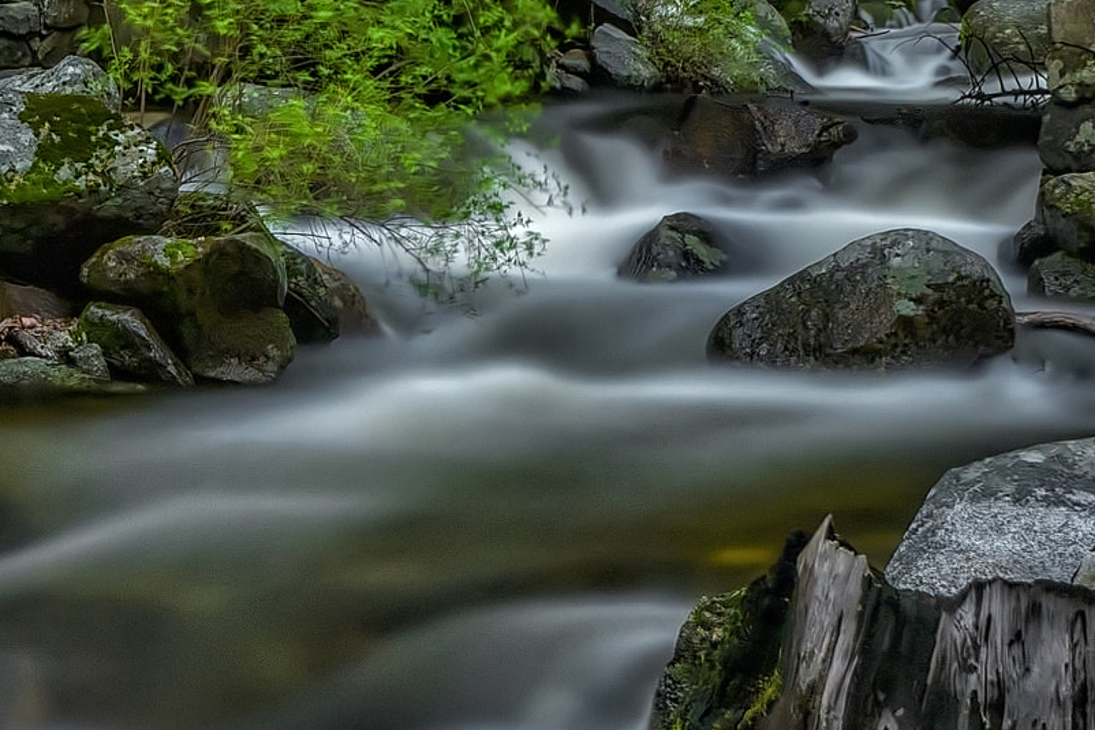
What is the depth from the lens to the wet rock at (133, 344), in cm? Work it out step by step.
Edge pixels: (92, 302), (167, 385)
Real size across the line of sight ≈ 31.7 cm
Size in the image = √((167 − 92)² + (385 − 302)²) = 112 px
Focal length ≈ 2040 px
Distance from the camera = focal length × real size ÷ size in the image = 2040 × 31.7 ÷ 112 = 577.4 cm
